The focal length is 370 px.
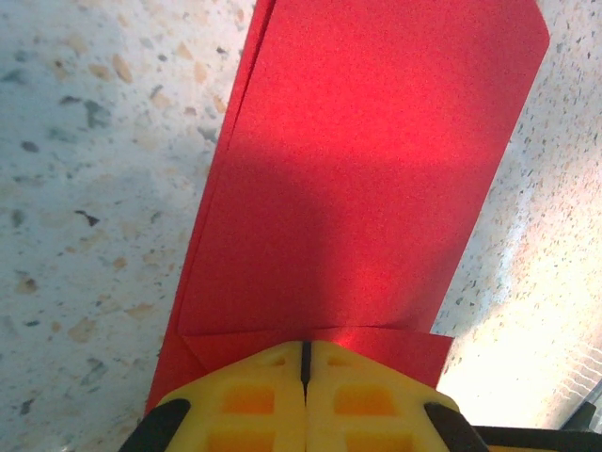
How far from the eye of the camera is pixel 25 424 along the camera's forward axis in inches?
2.31

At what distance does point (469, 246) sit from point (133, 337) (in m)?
0.112

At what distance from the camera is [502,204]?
136 mm

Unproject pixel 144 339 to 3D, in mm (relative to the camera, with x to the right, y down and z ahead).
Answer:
(-29, 21, 66)

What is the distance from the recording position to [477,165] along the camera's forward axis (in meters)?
0.114

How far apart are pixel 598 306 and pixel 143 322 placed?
0.362 metres

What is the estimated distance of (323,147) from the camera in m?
0.076

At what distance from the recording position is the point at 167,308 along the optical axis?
0.067 metres

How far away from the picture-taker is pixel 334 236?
0.282 ft

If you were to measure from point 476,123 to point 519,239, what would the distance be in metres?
0.074

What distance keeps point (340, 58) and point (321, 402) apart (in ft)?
0.209

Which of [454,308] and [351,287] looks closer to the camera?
[351,287]

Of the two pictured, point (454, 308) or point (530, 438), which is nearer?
point (530, 438)

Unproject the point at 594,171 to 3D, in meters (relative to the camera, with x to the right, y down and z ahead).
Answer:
(0.152, -0.028, 0.187)

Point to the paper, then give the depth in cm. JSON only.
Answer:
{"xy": [367, 169], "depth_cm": 8.5}

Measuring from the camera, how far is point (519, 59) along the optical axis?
0.358 feet

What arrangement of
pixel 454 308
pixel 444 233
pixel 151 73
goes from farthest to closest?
pixel 454 308
pixel 444 233
pixel 151 73

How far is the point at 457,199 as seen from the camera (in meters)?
0.113
